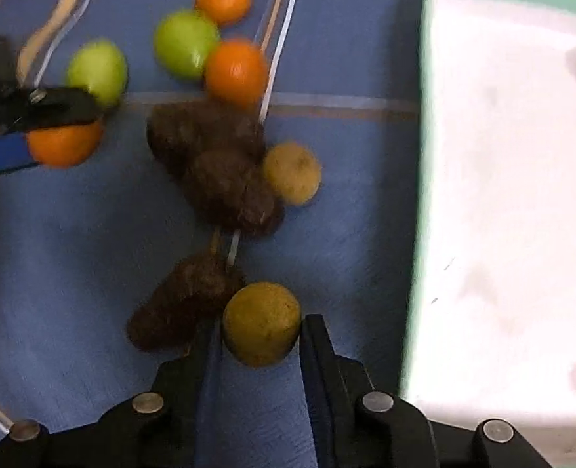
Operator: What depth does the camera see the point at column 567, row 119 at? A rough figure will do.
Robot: 17 centimetres.
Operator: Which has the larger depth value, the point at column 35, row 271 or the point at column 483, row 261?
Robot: The point at column 35, row 271.
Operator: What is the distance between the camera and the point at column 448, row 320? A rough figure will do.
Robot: 15 centimetres.
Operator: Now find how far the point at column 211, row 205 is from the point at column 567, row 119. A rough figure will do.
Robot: 18 centimetres.
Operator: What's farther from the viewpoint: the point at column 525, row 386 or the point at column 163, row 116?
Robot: The point at column 163, row 116.
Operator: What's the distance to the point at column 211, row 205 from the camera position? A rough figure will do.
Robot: 17 centimetres.
